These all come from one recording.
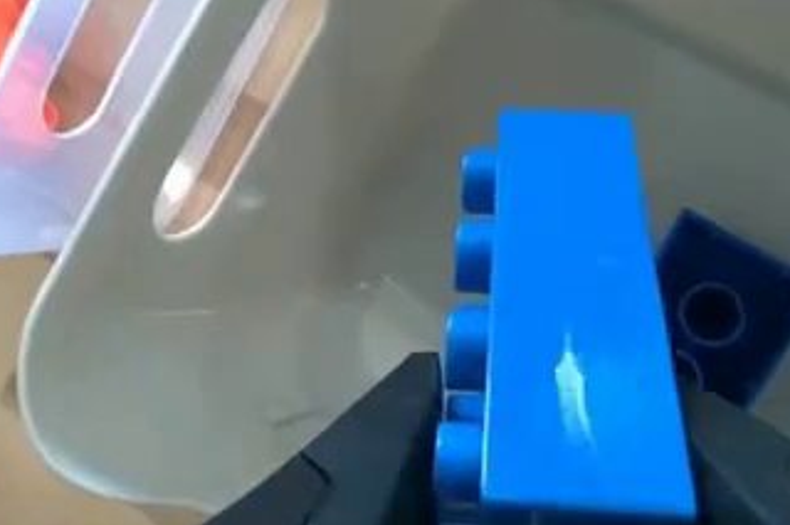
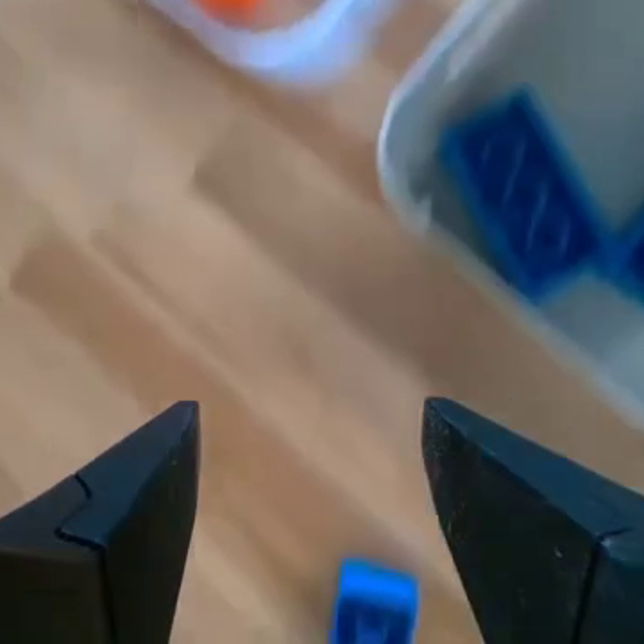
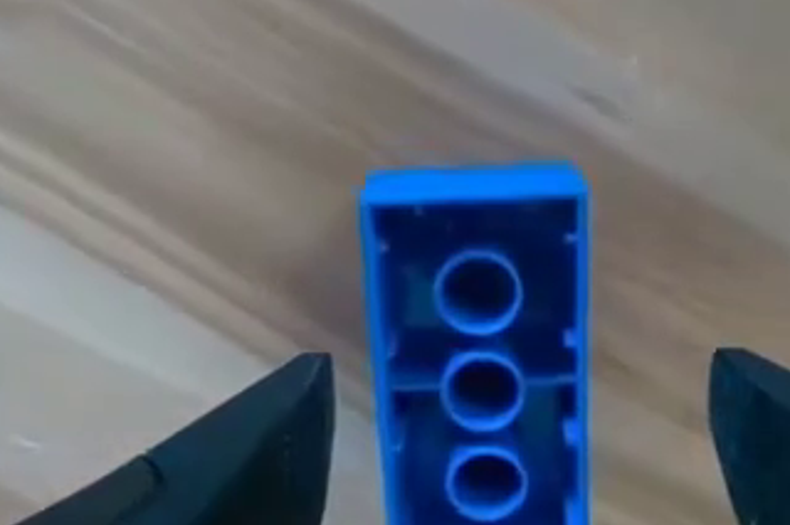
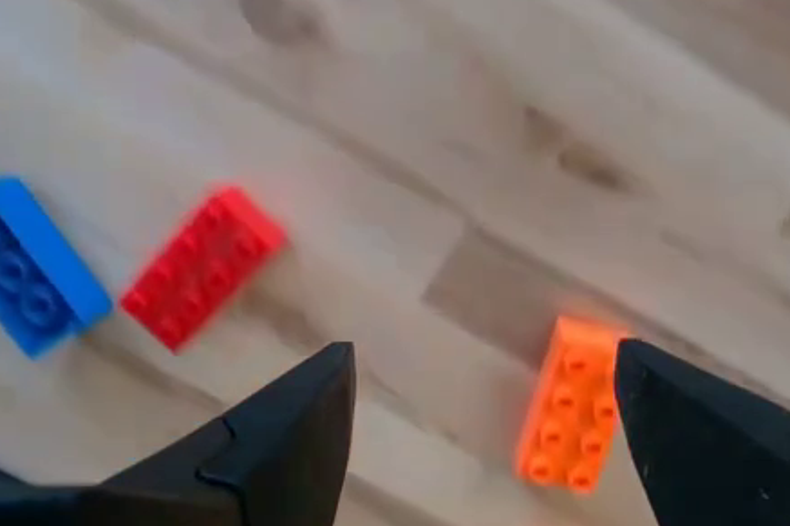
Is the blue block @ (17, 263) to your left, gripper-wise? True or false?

True.

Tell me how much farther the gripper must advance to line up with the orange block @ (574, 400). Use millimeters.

Approx. 96 mm.

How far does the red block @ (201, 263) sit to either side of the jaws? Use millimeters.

100 mm to the left.

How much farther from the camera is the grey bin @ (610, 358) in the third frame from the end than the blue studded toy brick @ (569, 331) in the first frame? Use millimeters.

138 mm.

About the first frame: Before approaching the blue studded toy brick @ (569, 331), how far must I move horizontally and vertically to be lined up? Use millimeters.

2 mm to the right; 17 mm up.

